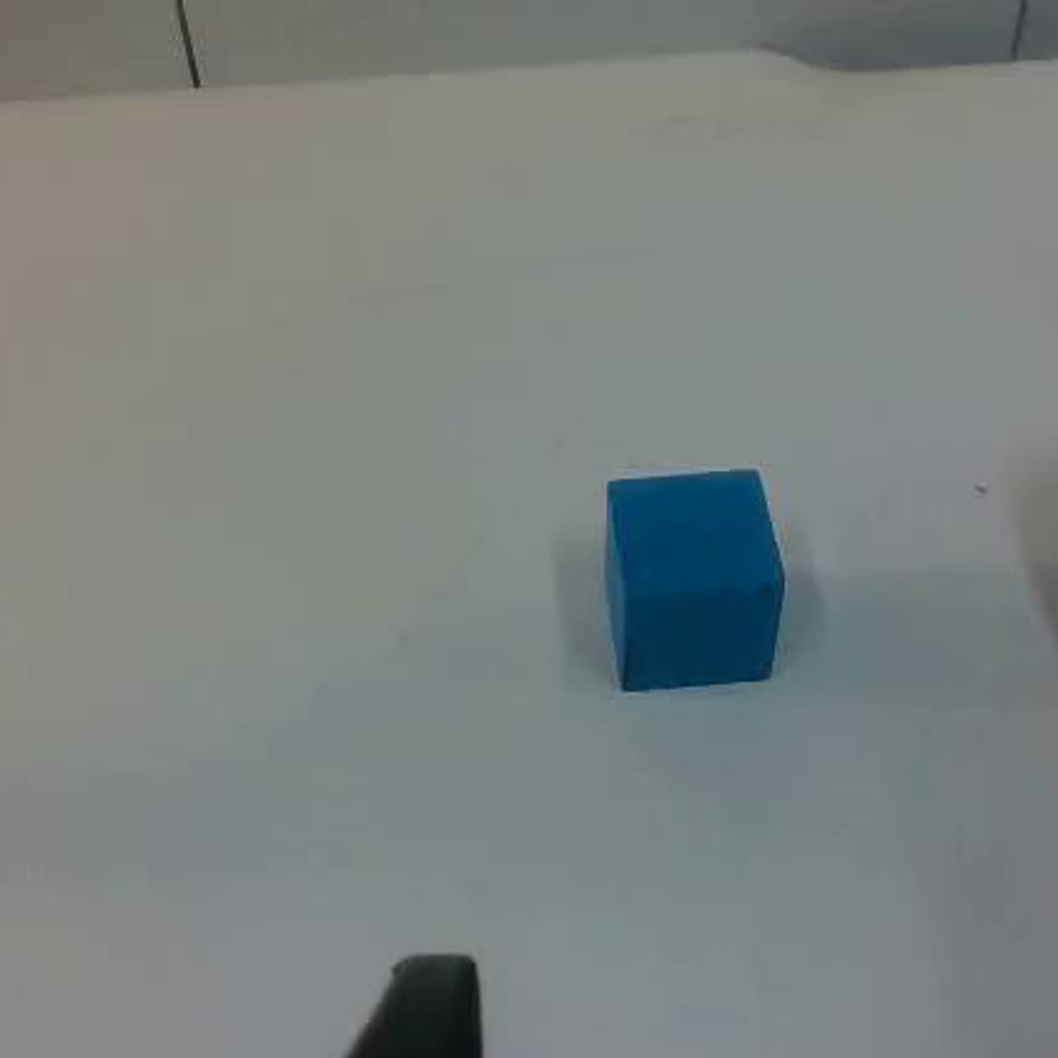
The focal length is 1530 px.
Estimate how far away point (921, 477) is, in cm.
55.6
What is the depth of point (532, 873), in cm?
45.3
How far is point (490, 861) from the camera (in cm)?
45.6
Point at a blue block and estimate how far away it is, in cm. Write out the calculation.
Pixel: (695, 582)
Opposite edges: (685, 474), (704, 684)
Span in pixels = √((704 - 685)² + (684 - 474)²) = 211 px
Physical span ≈ 6.7 cm
Distance = focal length × physical span / span in pixels = 1530 × 6.7 / 211 = 48.6 cm
